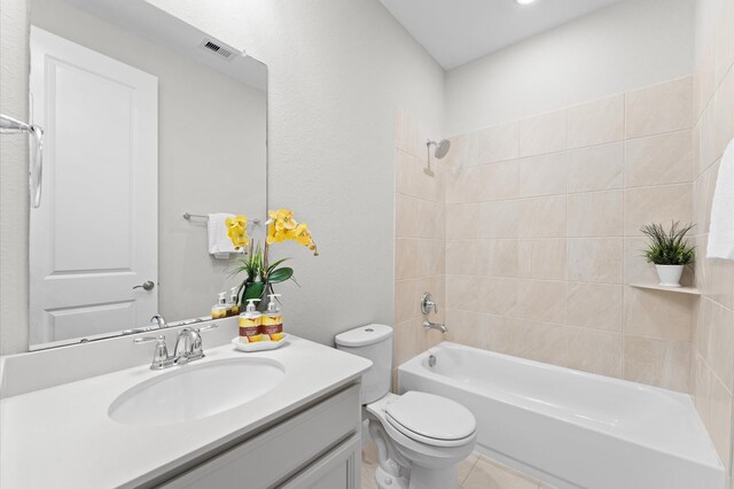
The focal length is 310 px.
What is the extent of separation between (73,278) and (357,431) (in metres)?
0.93

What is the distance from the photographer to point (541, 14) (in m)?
1.98

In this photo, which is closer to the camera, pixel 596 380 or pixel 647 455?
pixel 647 455

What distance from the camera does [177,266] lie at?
1.08 meters

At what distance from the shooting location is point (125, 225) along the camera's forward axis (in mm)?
953

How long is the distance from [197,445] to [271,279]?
695 mm

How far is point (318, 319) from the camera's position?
1.53 meters

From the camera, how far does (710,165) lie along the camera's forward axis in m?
1.35

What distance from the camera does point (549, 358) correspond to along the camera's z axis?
2096mm

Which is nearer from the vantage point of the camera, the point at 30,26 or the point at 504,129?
the point at 30,26

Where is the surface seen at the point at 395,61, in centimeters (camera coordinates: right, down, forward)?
(18, -120, 206)

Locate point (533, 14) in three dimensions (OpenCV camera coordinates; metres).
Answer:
(1.06, -1.45, 1.98)

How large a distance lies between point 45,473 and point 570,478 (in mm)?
1939

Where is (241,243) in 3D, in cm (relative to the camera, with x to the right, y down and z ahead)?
(-48, 0, 121)

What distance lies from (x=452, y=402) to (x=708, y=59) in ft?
6.52

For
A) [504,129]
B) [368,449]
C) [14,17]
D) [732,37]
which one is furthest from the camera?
[504,129]

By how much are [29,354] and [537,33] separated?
298 cm

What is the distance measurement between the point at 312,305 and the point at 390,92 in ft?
4.71

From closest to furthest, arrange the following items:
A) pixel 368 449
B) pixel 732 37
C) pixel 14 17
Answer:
pixel 14 17, pixel 732 37, pixel 368 449

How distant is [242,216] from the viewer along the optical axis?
4.01 ft

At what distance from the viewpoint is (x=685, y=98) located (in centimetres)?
171

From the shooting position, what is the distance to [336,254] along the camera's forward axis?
1641mm

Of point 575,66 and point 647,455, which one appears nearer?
point 647,455
